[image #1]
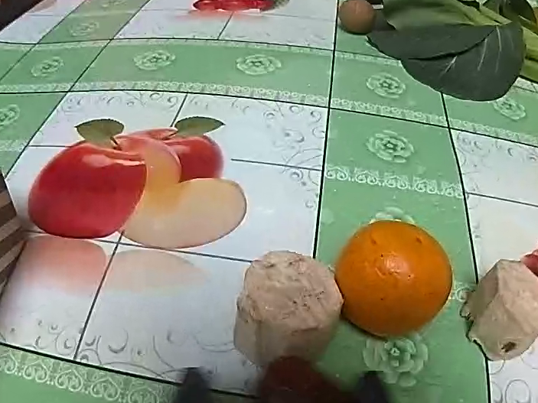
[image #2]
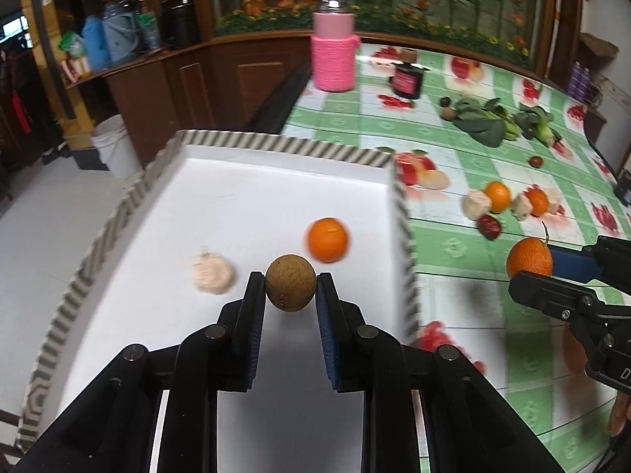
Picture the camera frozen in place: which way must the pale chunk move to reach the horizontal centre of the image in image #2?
Right.
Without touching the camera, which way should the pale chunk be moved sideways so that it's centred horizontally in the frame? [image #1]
Left.
